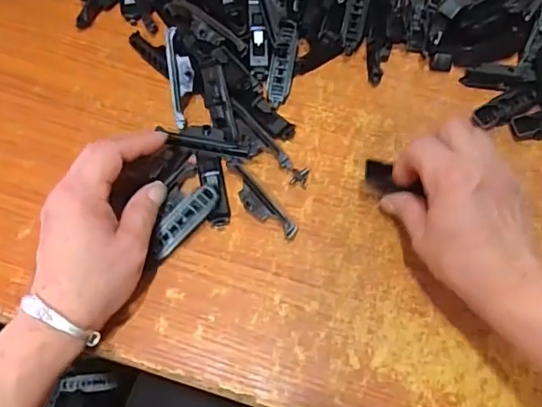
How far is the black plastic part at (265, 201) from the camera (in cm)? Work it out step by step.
Edges: (227, 161), (294, 237)
Real size ≈ 7.9 cm
Size in pixels = √((294 − 227)² + (237 − 161)²) = 101 px
Focal length ≈ 530 px
Distance from the camera = focal length × real size ÷ size in pixels = 530 × 7.9 ÷ 101 = 41.5 cm
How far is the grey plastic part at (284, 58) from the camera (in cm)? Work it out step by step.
Edges: (290, 19), (274, 107)
Real size ≈ 7.7 cm
Size in pixels = √((290 − 274)² + (107 − 19)²) = 89 px
Distance from the camera = focal length × real size ÷ size in pixels = 530 × 7.7 ÷ 89 = 45.9 cm
